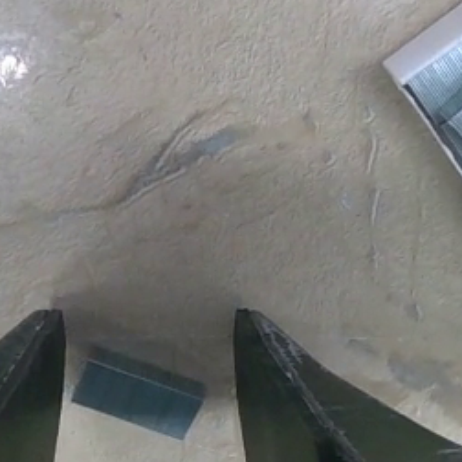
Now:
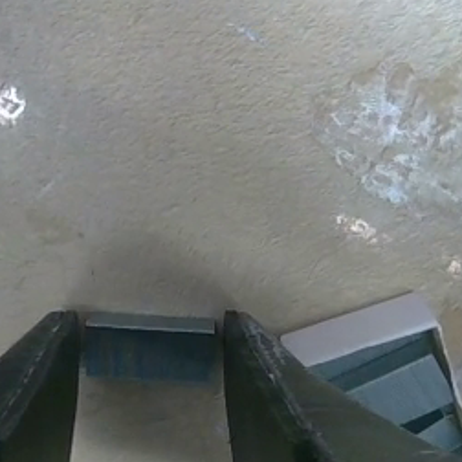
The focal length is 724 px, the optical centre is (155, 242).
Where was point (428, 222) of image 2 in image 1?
out of view
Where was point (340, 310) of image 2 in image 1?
[446, 8]
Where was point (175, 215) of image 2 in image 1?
out of view
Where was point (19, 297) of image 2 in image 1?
[74, 114]
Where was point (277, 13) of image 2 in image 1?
out of view
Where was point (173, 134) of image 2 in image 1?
out of view
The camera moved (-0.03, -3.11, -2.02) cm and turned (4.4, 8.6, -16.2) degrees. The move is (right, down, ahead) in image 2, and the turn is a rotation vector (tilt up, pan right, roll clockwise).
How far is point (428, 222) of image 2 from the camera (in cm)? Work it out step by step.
Same point in image 1: out of view, so can't triangulate
Depth by eye ≈ 14.1 cm
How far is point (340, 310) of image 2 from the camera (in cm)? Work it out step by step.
Same point in image 1: (446, 8)
Lens distortion: small
With the camera's turn undone = (446, 8) rotated by (-4.4, -8.6, 16.2) degrees = (365, 147)
Shift in y = 147 - 310 = -163 px
Pixels from centre = 147 - 242 = -95 px
Depth = (focal length * move down - pixels from centre * move ahead) / shift = (724 * (-3.11) - (-95) * (-2.02)) / (-163) = (-2251.64 - 191.9) / (-163) = -2443.54 / (-163) = 15.0 cm
